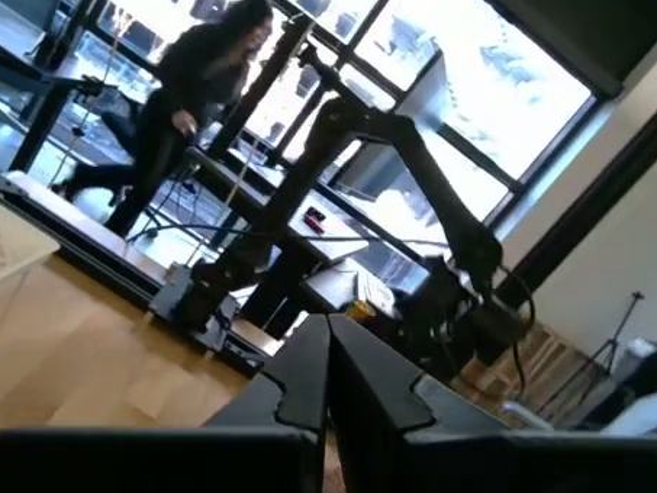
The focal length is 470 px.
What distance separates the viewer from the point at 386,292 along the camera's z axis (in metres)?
1.48

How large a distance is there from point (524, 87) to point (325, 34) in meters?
1.44

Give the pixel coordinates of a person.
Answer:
(180, 94)

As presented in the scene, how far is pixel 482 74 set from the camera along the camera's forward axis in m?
3.41

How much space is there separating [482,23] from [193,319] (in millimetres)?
3304

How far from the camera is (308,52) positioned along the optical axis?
1.12 m

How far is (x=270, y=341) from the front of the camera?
86.3 cm

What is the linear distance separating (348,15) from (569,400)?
3.27m

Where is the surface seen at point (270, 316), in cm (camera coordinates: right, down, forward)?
(-14.7, 17.4, 115.6)

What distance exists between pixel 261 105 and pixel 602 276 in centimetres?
309.6

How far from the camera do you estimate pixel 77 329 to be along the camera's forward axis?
556 millimetres

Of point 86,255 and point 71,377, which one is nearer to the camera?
point 71,377

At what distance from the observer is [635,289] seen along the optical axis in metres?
3.42

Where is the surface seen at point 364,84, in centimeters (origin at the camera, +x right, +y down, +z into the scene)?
(24.7, -115.2, 339.8)

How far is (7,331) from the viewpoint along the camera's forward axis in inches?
18.77

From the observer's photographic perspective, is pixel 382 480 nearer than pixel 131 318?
Yes

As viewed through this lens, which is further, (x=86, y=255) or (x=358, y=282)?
(x=358, y=282)

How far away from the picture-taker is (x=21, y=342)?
18.82 inches
